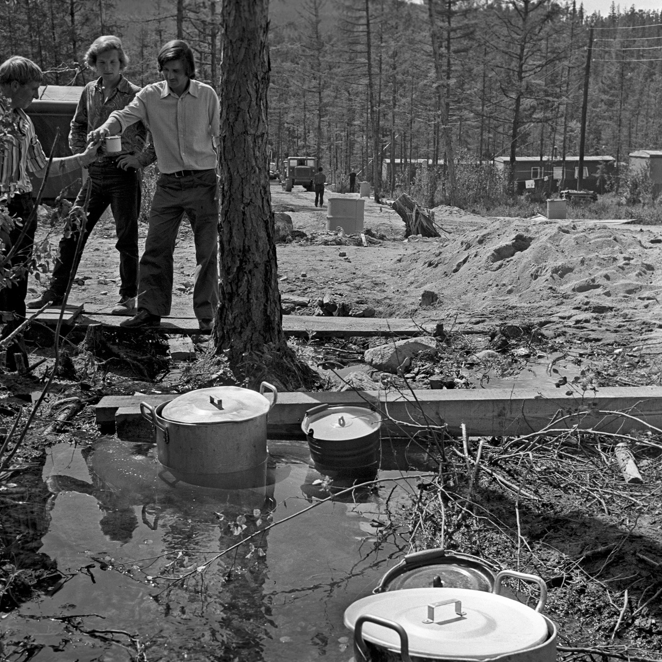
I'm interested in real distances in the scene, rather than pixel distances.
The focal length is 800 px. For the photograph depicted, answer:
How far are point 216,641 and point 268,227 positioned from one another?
316 cm

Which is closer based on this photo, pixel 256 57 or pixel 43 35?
pixel 256 57

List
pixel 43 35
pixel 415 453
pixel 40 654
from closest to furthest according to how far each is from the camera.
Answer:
pixel 40 654, pixel 415 453, pixel 43 35

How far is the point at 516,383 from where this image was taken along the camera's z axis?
559 centimetres

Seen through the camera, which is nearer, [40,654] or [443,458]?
[40,654]

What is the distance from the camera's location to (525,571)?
10.2 feet

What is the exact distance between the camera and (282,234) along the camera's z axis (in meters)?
15.6

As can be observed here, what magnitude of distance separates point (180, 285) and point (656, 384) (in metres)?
5.33

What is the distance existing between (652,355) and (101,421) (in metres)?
4.23

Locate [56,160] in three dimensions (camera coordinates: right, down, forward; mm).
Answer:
(-1576, -979, 4585)

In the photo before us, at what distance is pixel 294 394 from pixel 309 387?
1.83 ft

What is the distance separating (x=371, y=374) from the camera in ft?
18.9

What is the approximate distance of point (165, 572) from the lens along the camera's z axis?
3006mm

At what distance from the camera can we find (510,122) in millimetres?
46682

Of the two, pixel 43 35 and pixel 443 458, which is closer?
pixel 443 458

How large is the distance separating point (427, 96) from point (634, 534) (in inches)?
2069

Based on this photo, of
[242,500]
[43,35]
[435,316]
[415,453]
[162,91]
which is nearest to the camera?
[242,500]

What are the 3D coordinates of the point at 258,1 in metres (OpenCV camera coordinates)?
(-0.46, -2.09, 5.10)

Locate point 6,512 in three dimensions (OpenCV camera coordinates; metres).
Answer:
(-1.46, 0.82, 3.57)

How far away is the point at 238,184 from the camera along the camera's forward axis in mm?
5177

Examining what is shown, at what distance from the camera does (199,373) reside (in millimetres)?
5236

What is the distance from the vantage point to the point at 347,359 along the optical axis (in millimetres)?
6197

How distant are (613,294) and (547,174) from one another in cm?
5330
